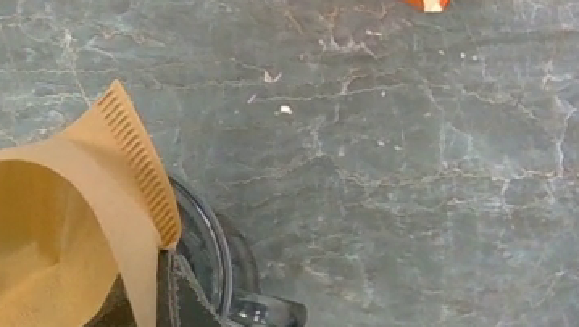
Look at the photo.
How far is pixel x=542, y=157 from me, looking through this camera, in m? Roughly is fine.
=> Approximately 0.46 meters.
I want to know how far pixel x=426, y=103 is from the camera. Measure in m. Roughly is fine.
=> Approximately 0.47 meters.
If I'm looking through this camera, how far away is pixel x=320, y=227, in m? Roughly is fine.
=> Approximately 0.45 meters.
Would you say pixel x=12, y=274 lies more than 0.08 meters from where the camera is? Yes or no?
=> Yes.
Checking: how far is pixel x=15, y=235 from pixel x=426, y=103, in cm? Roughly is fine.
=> Approximately 36 centimeters.
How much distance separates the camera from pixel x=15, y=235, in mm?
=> Approximately 139 millimeters.
